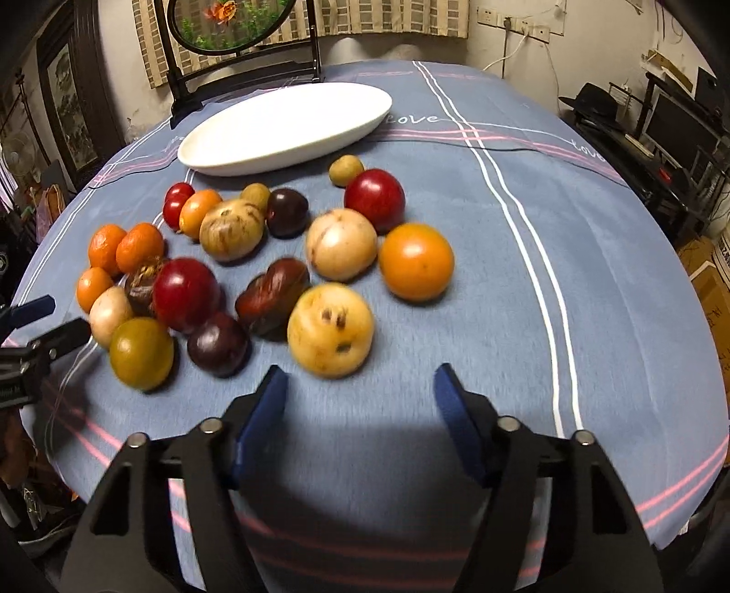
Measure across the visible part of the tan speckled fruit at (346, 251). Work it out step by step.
Physical size: about 3.7 cm
Endpoints: (321, 215), (360, 272)
Size in the image = sqrt((360 - 321)^2 + (272 - 215)^2) = 69 px
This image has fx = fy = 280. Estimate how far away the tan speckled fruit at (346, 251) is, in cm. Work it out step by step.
Depth = focal length * physical size / size in the image = 280 * 3.7 / 69 = 15.0 cm
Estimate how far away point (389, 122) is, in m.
0.28
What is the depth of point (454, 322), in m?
0.14
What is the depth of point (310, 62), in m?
0.43
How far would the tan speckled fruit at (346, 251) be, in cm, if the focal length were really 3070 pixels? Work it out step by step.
Depth = focal length * physical size / size in the image = 3070 * 3.7 / 69 = 164.6 cm
